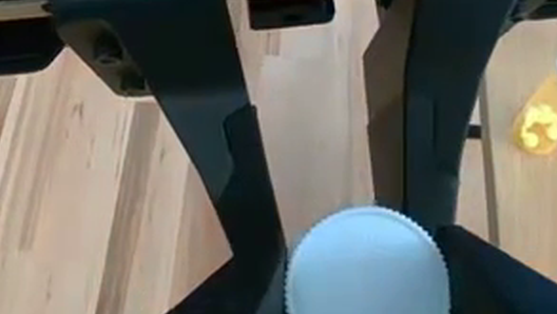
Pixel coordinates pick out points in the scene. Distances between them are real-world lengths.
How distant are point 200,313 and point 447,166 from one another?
74 mm

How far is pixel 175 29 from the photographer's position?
0.11 metres

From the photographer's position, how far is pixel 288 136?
1.449 ft

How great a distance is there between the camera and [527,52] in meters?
0.30

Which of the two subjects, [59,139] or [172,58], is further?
[59,139]

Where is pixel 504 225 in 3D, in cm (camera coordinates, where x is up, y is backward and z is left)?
(-3.0, -26.2, -9.8)

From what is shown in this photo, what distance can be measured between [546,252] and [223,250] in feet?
0.70

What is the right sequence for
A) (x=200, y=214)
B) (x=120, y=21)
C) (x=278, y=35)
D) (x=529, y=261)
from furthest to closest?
(x=278, y=35), (x=200, y=214), (x=529, y=261), (x=120, y=21)

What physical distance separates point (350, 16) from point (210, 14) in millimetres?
387

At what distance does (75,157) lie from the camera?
0.43 m

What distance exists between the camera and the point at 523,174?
10.68 inches

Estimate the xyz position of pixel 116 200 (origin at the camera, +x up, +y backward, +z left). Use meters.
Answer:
(-0.029, -0.419, 0.108)

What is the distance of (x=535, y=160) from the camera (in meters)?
0.27

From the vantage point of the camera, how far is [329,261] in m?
0.10

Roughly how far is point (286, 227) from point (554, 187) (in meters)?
0.19

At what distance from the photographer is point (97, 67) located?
133 mm

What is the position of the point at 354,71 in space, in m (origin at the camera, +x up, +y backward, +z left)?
(0.065, -0.464, -0.058)

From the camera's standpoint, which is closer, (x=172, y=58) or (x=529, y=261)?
(x=172, y=58)

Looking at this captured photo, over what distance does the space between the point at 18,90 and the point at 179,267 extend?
0.18 meters

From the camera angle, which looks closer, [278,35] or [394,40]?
[394,40]

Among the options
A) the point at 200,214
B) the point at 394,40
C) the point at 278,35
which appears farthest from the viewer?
the point at 278,35

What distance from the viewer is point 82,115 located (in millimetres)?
444
